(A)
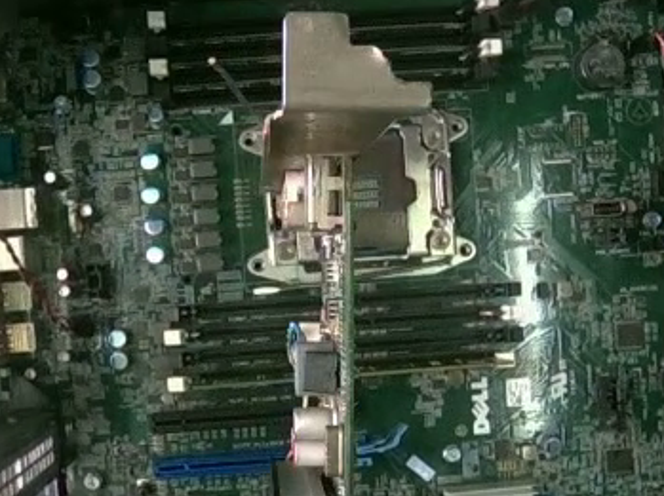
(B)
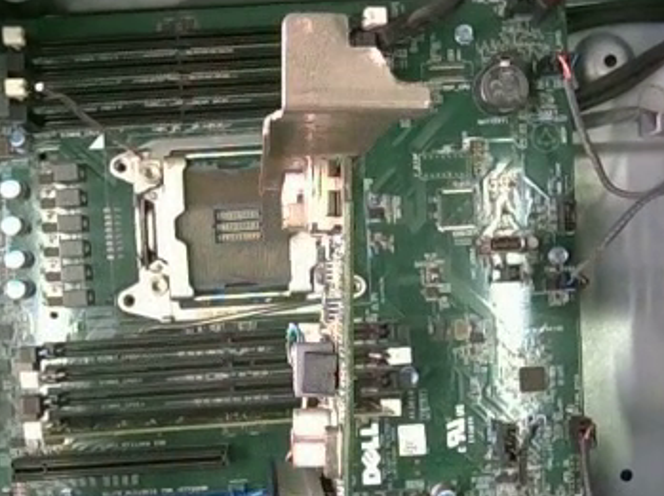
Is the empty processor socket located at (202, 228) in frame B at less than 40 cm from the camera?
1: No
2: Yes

2

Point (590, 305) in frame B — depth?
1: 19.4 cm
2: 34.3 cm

2

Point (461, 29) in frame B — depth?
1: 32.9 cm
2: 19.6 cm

1

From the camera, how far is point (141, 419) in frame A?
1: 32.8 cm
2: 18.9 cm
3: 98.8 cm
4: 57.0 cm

1

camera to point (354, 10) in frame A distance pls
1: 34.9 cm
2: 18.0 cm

1

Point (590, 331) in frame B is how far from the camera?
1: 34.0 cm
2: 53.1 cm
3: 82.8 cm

1

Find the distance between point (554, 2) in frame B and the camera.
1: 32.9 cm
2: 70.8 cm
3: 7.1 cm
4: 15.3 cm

1

